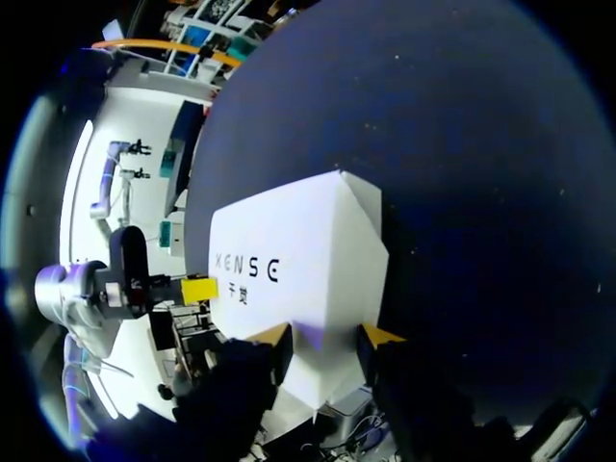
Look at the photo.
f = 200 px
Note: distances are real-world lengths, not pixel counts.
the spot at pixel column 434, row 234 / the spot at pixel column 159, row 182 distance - 330.3cm
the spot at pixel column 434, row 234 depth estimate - 10.4cm
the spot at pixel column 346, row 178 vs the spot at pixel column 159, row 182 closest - the spot at pixel column 346, row 178
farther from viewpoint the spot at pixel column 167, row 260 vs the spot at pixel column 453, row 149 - the spot at pixel column 167, row 260
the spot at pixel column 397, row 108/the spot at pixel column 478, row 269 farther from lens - the spot at pixel column 397, row 108
